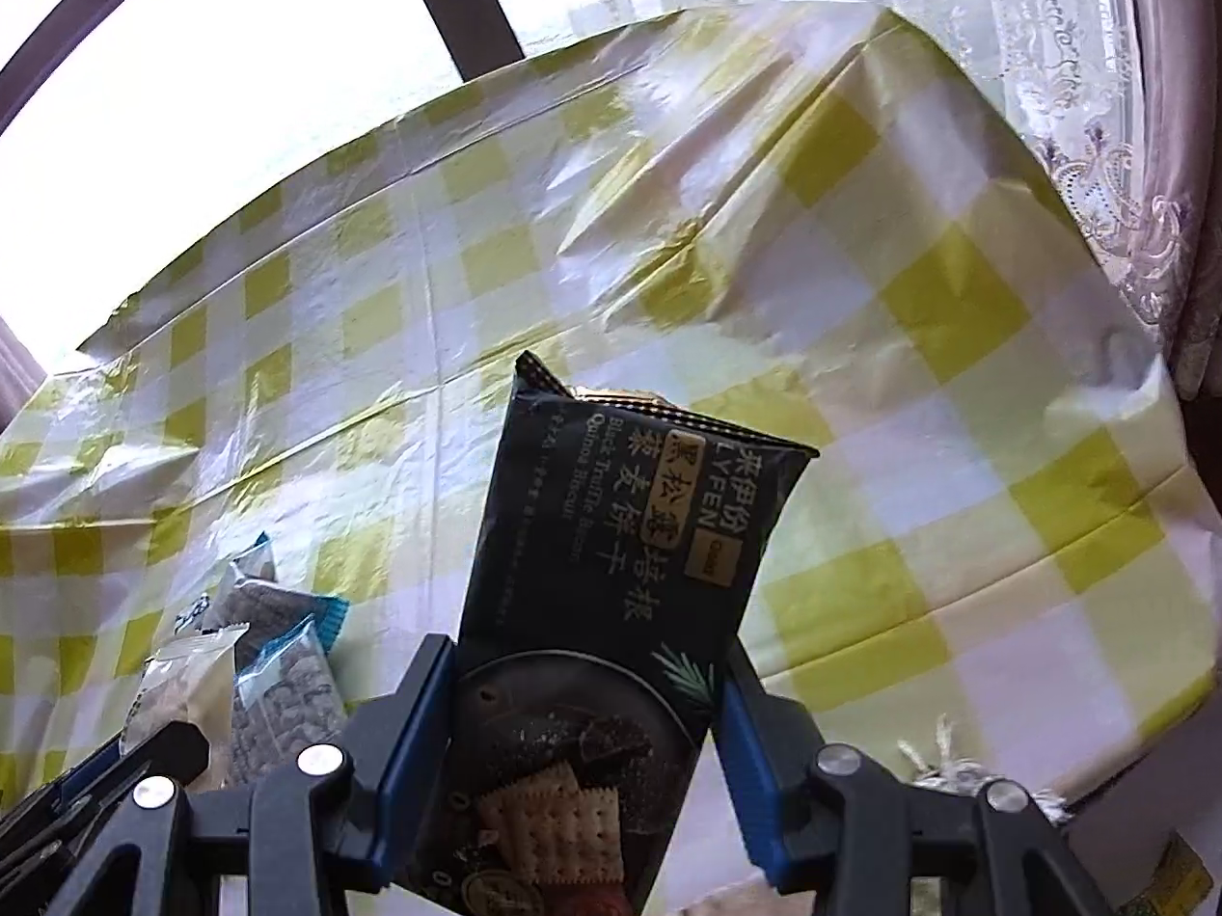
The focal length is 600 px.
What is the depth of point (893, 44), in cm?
19.7
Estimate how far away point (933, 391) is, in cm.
22.7
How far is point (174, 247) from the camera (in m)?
0.61
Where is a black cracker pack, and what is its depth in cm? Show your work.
Location: (629, 519)
Edge pixels: (461, 623), (713, 708)
Span in pixels = √((713 - 461)² + (708 - 623)²) = 266 px
Real span ≈ 4.9 cm
Depth = focal length · real span / span in pixels = 600 · 4.9 / 266 = 11.1 cm
